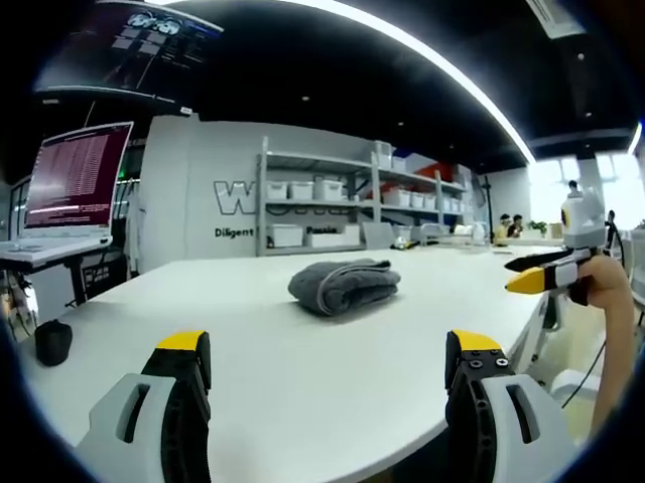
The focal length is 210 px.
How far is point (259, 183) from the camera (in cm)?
269.5
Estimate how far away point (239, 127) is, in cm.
261.2
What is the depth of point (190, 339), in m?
0.09
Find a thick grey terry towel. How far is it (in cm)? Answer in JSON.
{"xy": [330, 287], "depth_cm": 30.2}
